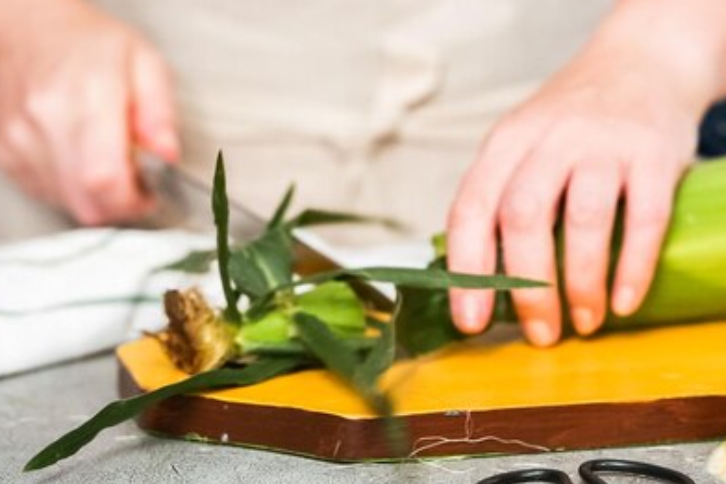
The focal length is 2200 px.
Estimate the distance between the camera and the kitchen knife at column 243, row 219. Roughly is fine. 0.94m
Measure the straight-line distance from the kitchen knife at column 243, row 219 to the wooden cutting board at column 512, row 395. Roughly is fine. 0.23m
